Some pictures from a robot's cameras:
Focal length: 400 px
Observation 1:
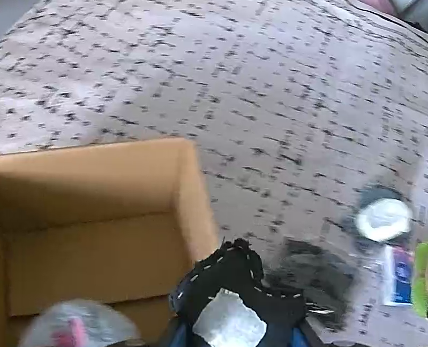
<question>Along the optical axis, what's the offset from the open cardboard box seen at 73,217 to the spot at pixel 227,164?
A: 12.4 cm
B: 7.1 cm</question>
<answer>B</answer>
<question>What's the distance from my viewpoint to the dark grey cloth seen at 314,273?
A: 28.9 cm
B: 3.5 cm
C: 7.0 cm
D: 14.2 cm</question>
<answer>A</answer>
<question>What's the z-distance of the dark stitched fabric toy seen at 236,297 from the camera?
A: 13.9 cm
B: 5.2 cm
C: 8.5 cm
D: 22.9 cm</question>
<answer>A</answer>
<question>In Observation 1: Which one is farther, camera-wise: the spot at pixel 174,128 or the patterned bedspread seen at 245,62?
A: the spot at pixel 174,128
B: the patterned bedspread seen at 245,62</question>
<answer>B</answer>
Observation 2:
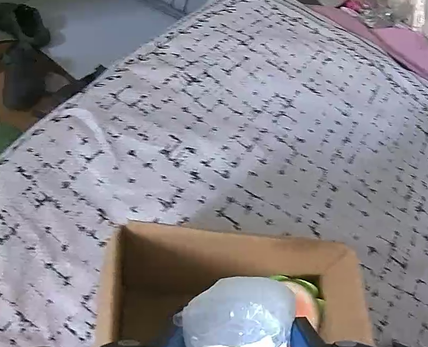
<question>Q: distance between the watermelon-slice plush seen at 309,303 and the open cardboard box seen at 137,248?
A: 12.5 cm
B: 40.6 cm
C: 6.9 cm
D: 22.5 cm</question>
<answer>A</answer>
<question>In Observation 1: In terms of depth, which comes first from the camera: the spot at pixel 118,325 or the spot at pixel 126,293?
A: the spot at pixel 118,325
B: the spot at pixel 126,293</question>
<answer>A</answer>
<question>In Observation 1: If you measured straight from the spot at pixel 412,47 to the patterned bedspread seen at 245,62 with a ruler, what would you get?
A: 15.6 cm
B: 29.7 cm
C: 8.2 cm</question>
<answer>B</answer>
